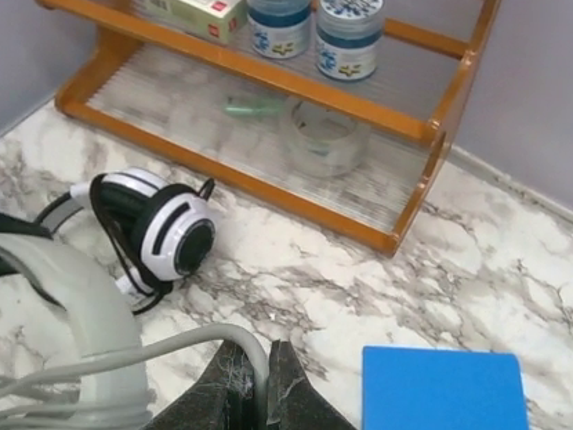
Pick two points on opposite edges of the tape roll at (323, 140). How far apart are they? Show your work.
Real size ≈ 10.5 cm
Opposite edges: (281, 129), (363, 157)
Apparent size = √((363 − 281)² + (157 − 129)²) = 87 px
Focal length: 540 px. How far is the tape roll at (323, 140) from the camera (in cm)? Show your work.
Depth = focal length × real size ÷ apparent size = 540 × 10.5 ÷ 87 = 65.2 cm
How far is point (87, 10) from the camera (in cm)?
60.4
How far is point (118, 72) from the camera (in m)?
0.78
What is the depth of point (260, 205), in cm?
66.7
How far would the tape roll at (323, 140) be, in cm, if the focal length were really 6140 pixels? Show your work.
Depth = focal length × real size ÷ apparent size = 6140 × 10.5 ÷ 87 = 741.0 cm
